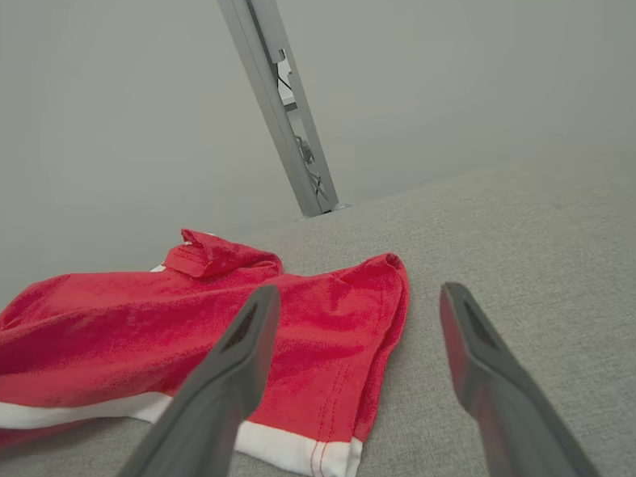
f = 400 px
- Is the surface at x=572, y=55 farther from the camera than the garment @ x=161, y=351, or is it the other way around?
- My answer is the surface at x=572, y=55.
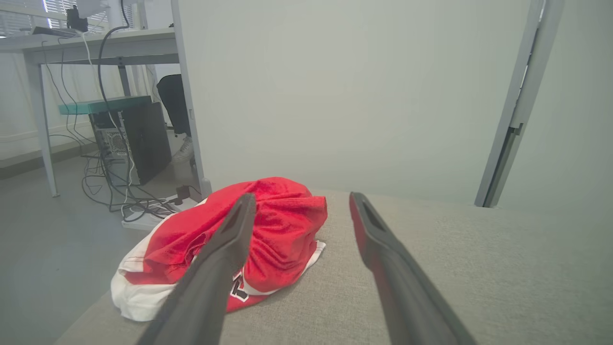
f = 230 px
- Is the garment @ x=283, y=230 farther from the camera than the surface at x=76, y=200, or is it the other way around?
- My answer is the surface at x=76, y=200.
